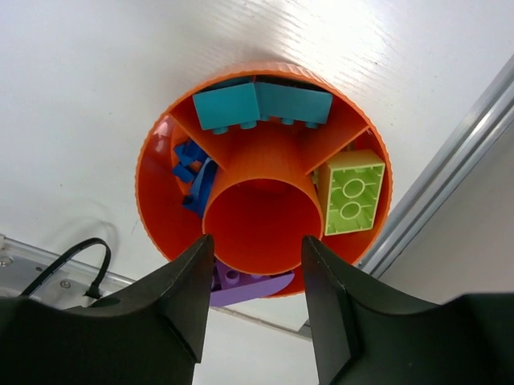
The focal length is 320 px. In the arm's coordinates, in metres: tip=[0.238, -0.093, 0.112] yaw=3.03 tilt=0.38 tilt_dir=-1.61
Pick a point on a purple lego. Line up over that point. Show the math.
Purple lego: at (234, 286)
Going straight down, the gripper lands at: (262, 150)
Gap right in the image: about -0.015 m
Gap up in the image: about -0.052 m
Image right, in the arm's axes = (cos(yaw), sin(yaw)) = (cos(3.03), sin(3.03)) = (-0.994, 0.111)
Image up, in the arm's axes = (-sin(yaw), cos(yaw)) = (-0.111, -0.994)
Move = gap right * image right + gap up * image up = -0.015 * (-0.994, 0.111) + (-0.052) * (-0.111, -0.994) = (0.021, 0.050) m
Target = tip + move = (0.238, -0.093) + (0.021, 0.050) = (0.259, -0.043) m
Length of the move = sqrt(0.021^2 + 0.050^2) = 0.054 m
Lined up already (within 0.02 m)? 0.054 >= 0.02, so no
